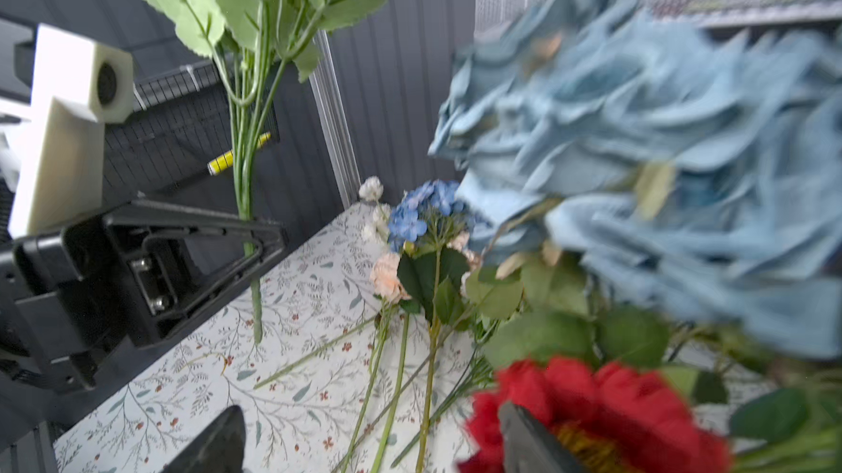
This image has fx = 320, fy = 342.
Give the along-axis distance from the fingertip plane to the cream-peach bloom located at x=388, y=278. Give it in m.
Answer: Roughly 0.372 m ahead of the tips.
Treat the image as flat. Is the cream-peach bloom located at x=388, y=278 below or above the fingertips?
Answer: The cream-peach bloom located at x=388, y=278 appears above the fingertips in the image.
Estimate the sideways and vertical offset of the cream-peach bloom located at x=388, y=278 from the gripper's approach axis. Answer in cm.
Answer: The alignment correction needed for the cream-peach bloom located at x=388, y=278 in the tool frame is 1.1 cm right and 18.9 cm down.
